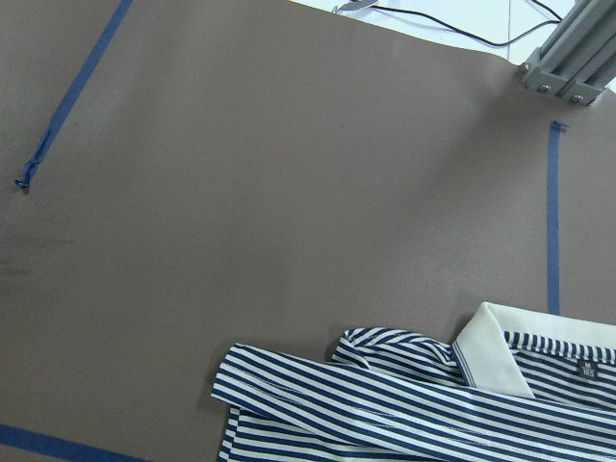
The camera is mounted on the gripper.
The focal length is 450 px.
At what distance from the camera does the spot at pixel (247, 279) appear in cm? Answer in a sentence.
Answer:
In this image, the depth of the spot at pixel (247, 279) is roughly 31.2 cm.
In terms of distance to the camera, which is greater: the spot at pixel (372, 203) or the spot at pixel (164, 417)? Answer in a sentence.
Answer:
Of the spot at pixel (372, 203) and the spot at pixel (164, 417), the camera is farther from the spot at pixel (372, 203).
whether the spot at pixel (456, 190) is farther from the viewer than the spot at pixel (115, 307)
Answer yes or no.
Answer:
Yes.
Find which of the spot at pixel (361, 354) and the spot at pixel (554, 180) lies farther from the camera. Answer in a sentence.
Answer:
Of the two, the spot at pixel (361, 354) and the spot at pixel (554, 180), the farther is the spot at pixel (554, 180).
